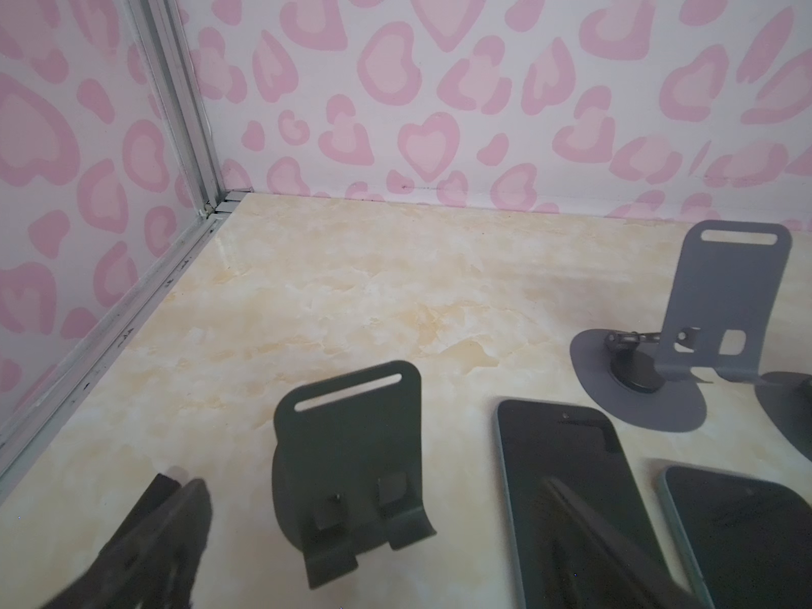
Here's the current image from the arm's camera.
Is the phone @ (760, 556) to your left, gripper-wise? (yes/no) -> no
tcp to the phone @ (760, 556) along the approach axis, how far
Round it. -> 3 cm
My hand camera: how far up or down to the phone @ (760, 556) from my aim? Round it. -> down: 9 cm
